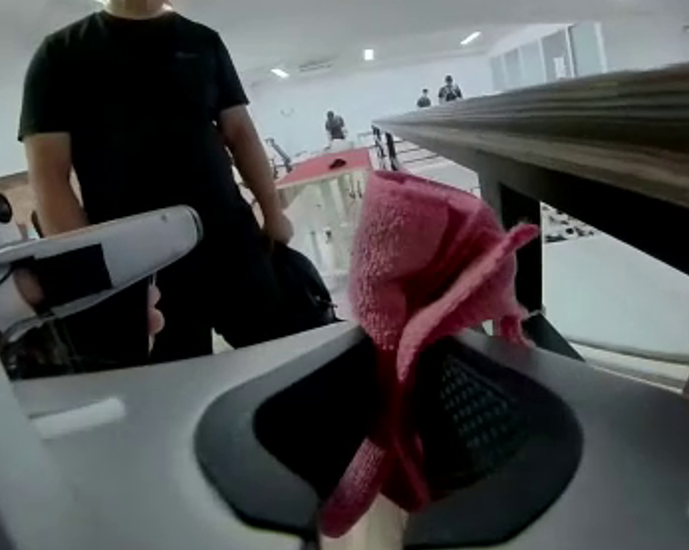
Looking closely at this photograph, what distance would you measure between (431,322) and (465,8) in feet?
15.370

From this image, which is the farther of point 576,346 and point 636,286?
point 576,346

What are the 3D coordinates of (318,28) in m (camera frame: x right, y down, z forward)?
(-0.505, -3.301, 3.221)

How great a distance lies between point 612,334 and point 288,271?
7.450 ft

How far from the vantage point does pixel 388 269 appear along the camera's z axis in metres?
0.103

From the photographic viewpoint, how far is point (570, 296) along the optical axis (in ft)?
7.201

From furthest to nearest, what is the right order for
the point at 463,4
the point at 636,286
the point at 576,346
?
the point at 463,4 > the point at 576,346 > the point at 636,286

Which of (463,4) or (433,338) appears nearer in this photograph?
(433,338)

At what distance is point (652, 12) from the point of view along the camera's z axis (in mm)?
1970

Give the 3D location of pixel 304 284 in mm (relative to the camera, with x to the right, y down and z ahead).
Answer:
(-112, 29, 882)

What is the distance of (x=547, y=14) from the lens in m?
2.549

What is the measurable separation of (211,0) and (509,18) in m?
4.276

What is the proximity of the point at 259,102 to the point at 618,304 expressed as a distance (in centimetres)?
809.9

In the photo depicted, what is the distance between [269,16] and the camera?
3046 millimetres

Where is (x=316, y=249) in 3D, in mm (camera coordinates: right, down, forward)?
(-231, -206, 2510)

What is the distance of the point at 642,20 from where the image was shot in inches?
86.85

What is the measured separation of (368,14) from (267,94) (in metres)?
4.523

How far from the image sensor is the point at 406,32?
318.1 cm

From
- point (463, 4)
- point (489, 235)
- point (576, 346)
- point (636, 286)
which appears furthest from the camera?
point (463, 4)

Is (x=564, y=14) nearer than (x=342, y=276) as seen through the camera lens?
No

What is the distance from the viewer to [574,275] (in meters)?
2.068

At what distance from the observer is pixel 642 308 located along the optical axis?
1.373 meters

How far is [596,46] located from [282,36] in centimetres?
508.8
